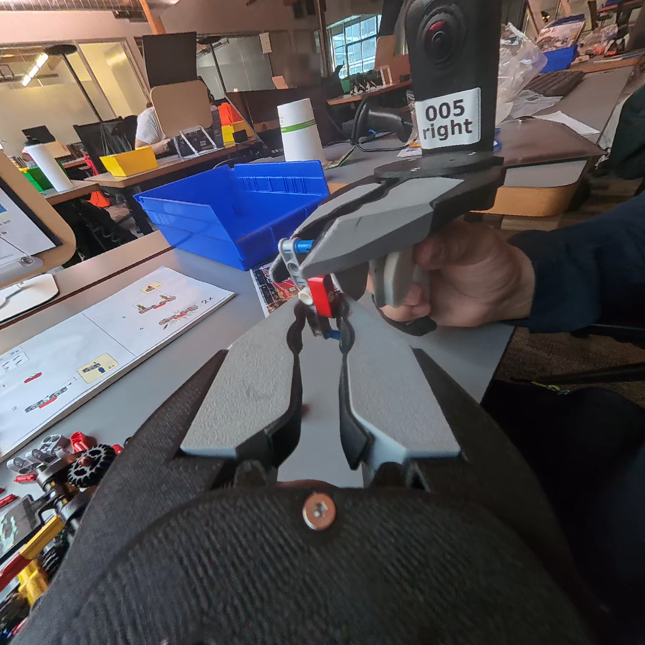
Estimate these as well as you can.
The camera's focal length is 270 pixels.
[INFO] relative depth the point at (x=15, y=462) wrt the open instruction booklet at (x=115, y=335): -12.6 cm
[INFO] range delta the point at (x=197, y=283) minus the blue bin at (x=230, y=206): -23.1 cm
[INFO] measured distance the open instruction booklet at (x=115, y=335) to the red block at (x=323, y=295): 33.0 cm
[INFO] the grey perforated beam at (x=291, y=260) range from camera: 11.5 cm
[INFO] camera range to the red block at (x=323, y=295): 11.7 cm
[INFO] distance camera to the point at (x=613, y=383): 85.7 cm
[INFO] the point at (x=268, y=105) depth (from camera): 76.7 cm
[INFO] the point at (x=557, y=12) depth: 268.8 cm
